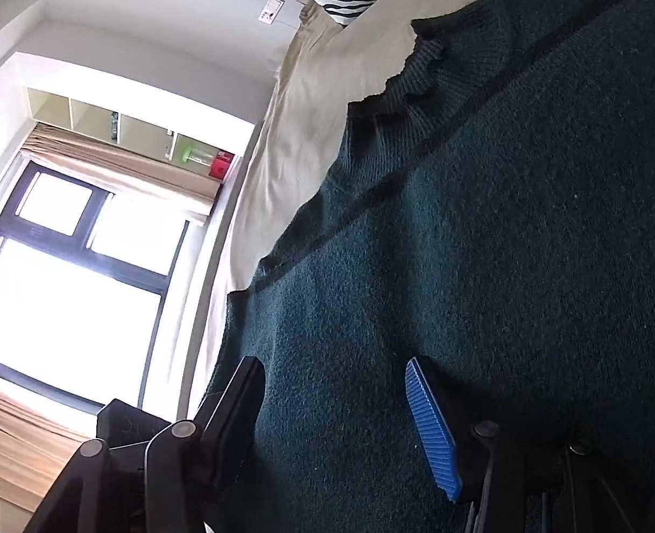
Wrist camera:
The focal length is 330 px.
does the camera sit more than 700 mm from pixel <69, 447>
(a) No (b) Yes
b
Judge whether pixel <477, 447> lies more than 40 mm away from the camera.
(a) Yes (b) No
a
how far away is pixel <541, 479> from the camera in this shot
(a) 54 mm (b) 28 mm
a
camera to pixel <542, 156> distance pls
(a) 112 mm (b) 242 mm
a
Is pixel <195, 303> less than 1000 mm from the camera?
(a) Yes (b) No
b
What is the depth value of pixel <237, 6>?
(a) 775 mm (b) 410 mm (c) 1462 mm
c
